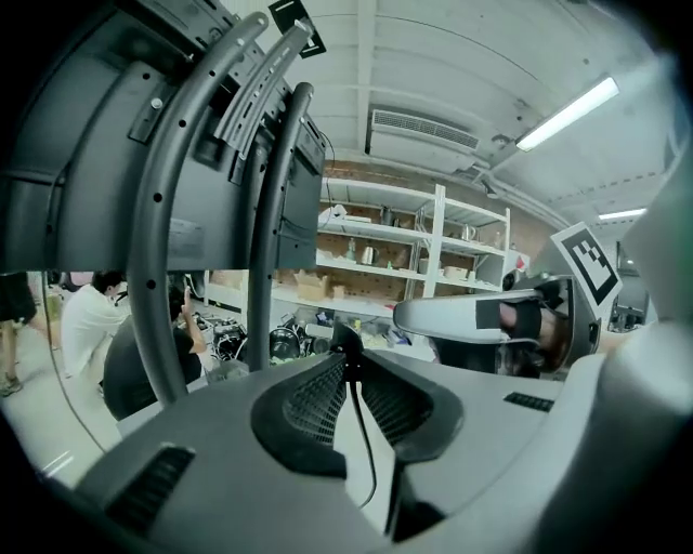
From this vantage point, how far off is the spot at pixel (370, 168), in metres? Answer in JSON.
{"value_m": 2.177}

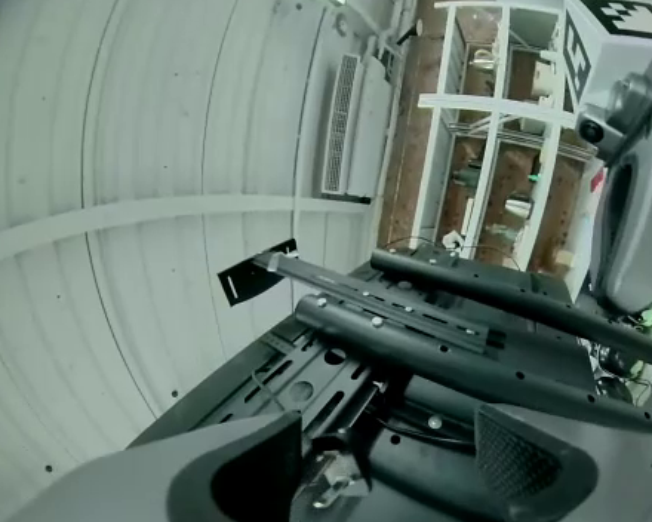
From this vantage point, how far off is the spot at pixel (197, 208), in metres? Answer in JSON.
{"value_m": 1.322}

